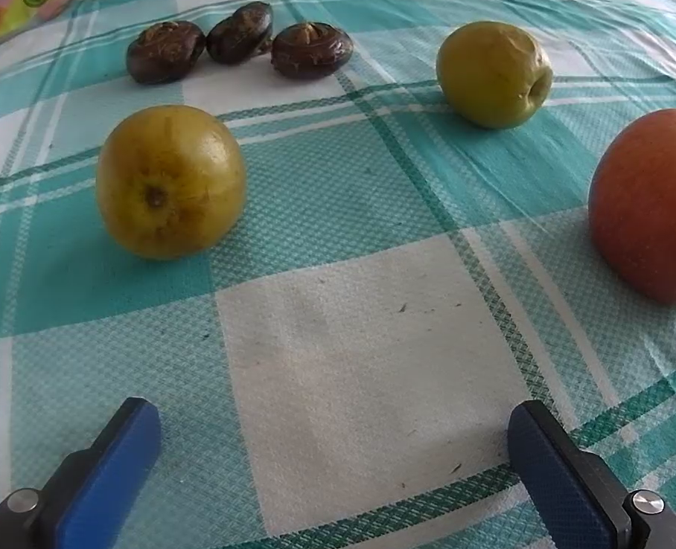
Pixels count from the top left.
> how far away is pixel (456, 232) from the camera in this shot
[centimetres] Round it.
It's roughly 15 centimeters from the lens.
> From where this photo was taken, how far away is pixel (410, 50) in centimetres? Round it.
I'd estimate 25 centimeters.
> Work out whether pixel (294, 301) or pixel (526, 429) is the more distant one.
Pixel (294, 301) is more distant.
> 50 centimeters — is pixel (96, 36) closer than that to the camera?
Yes.
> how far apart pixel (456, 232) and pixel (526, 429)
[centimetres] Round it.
Just about 8 centimeters.
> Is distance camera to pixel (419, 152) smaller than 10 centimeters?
No.
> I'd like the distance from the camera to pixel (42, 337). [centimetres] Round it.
Approximately 13 centimeters.
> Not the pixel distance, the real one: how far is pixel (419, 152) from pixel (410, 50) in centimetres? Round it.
Close to 11 centimeters.
